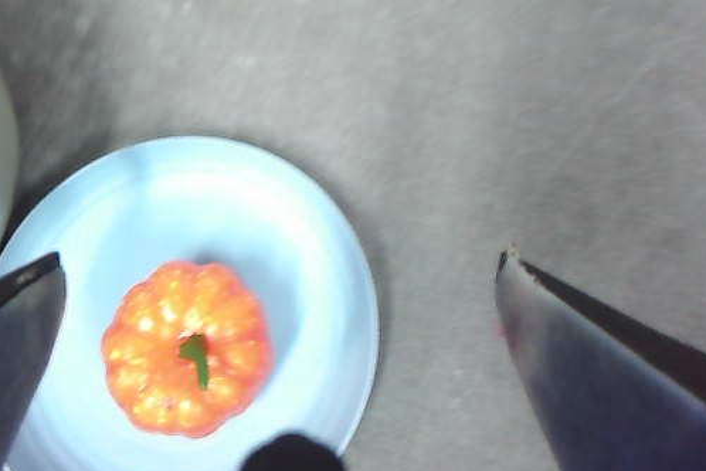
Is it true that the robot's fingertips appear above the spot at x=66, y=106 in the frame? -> no
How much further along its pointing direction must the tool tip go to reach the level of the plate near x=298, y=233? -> 19.5cm
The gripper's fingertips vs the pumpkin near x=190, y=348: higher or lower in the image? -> higher
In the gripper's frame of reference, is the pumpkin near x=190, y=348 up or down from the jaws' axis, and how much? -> down 11.0cm
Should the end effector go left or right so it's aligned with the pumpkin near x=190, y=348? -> left
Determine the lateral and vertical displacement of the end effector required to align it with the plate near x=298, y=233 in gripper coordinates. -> right 0.9cm, then down 10.0cm
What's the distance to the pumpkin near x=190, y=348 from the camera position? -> 27.8cm
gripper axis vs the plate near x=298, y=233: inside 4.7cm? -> no
